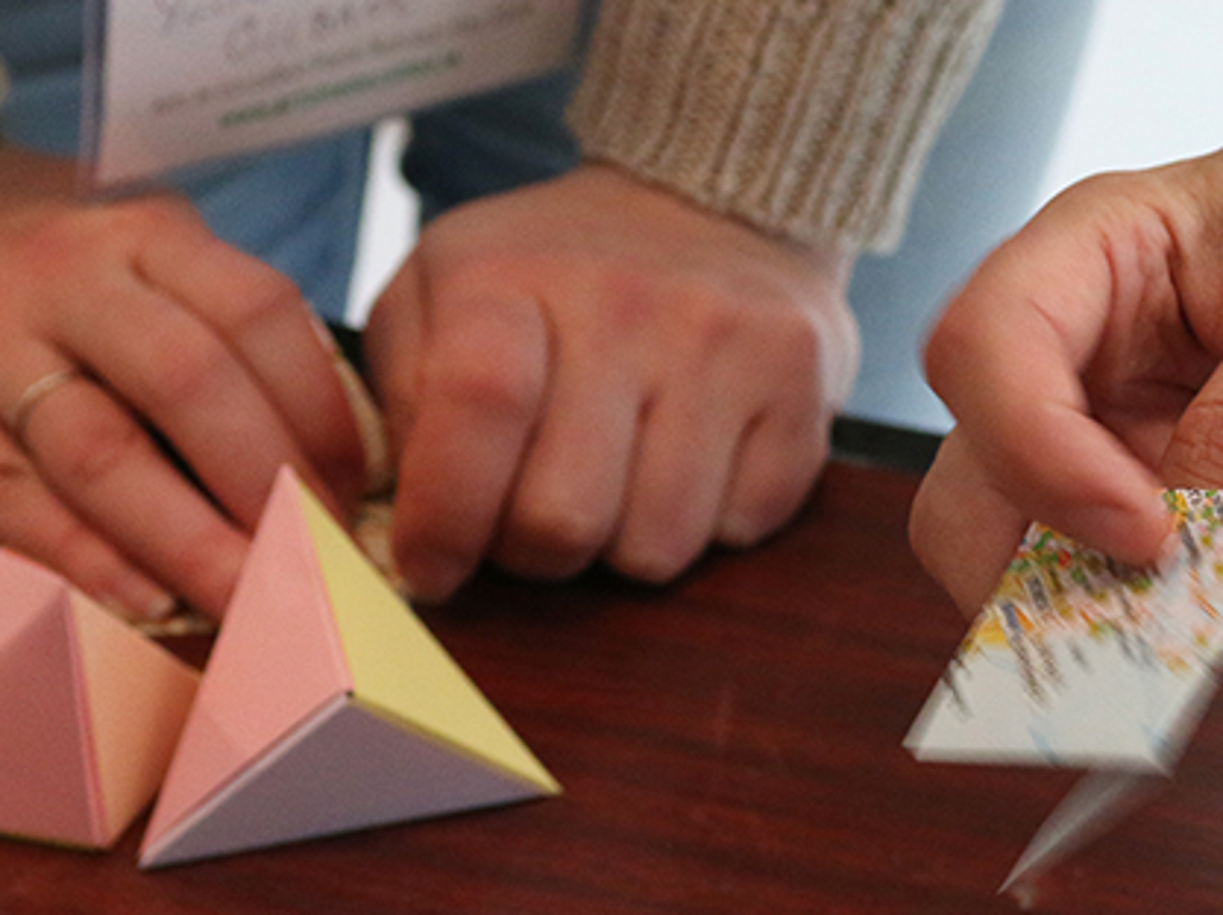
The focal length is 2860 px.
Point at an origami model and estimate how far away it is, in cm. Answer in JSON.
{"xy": [327, 708], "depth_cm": 61.2}
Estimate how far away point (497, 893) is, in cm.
61.9
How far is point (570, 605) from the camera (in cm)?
73.8
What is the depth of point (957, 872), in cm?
62.7
